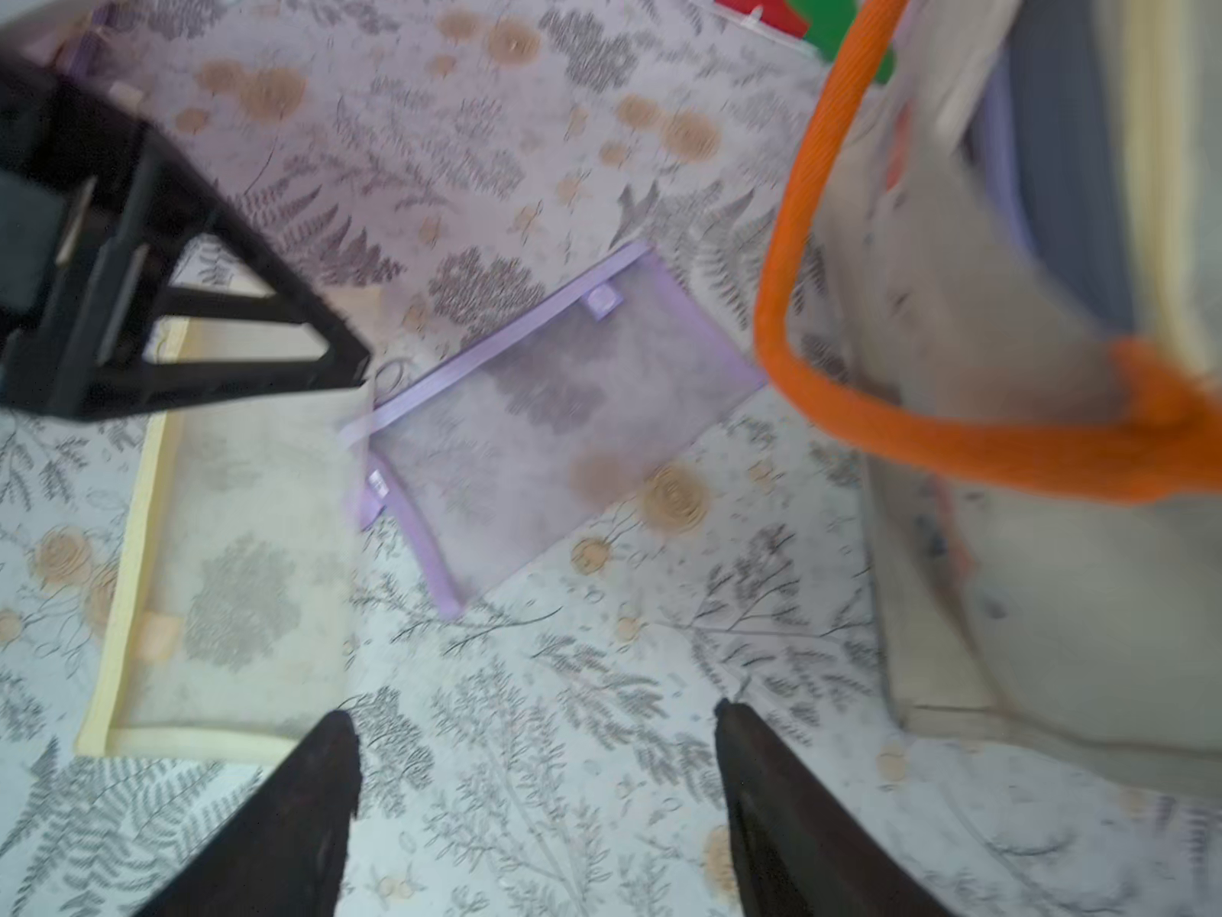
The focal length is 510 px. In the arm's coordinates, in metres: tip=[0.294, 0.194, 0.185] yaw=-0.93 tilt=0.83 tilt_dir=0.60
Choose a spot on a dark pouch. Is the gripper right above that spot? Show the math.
Dark pouch: pixel (1065, 159)
Going straight down, the gripper lands at: (521, 692)
Gap right in the picture: about 0.176 m
Gap up in the picture: about 0.161 m
Picture right, in the arm's axes = (cos(yaw), sin(yaw)) = (cos(-0.93), sin(-0.93)) = (0.598, -0.802)
Picture up, in the arm's axes = (-sin(yaw), cos(yaw)) = (0.802, 0.598)
Move = gap right * picture right + gap up * picture up = 0.176 * (0.598, -0.802) + 0.161 * (0.802, 0.598) = (0.234, -0.045) m
New position = tip + move = (0.294, 0.194) + (0.234, -0.045) = (0.528, 0.149) m
Distance to move = sqrt(0.234^2 + (-0.045)^2) = 0.238 m
Lined up (within 0.02 m)? 0.238 >= 0.02, so no
